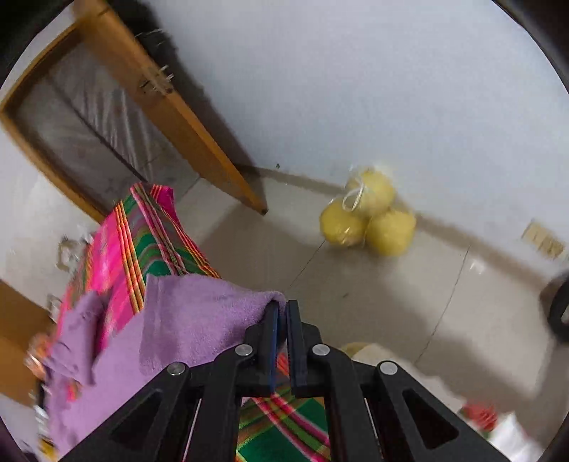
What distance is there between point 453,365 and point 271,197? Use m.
approx 1.219 m
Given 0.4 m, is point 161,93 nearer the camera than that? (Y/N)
N.
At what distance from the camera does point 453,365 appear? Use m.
Roughly 0.487 m.
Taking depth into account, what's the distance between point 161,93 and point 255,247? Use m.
It's about 0.872 m.
